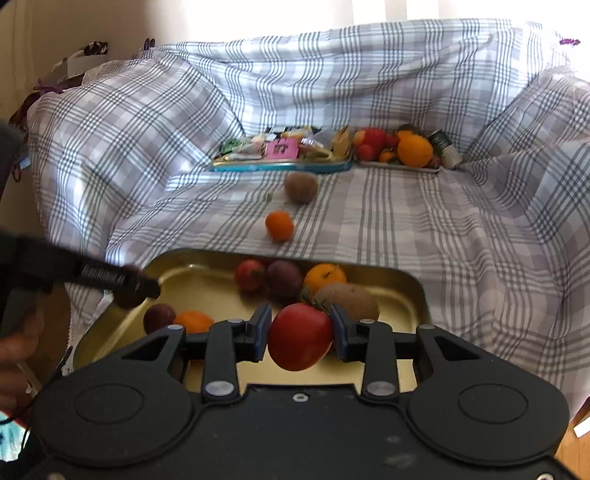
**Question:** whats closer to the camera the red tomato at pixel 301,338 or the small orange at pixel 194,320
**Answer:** the red tomato

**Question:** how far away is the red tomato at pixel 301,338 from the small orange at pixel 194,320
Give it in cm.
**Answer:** 14.6 centimeters

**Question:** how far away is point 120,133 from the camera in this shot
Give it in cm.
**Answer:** 44.7 centimeters

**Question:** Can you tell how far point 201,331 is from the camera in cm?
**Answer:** 22.0 centimeters

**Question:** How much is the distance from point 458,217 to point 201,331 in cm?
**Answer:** 37.9 centimeters

